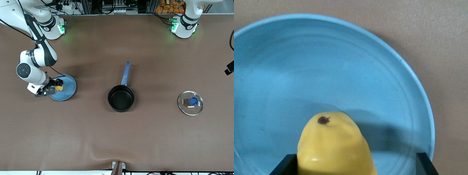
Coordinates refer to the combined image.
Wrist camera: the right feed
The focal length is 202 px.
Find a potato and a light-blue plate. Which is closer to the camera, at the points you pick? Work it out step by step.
Potato: pixel (336, 163), depth ≈ 13.0 cm
Light-blue plate: pixel (308, 68), depth ≈ 16.7 cm
Compare the depths: 13.0 < 16.7
Closer to the camera: potato
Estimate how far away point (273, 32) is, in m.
0.15
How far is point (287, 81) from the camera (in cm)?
17.2
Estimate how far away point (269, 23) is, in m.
0.14
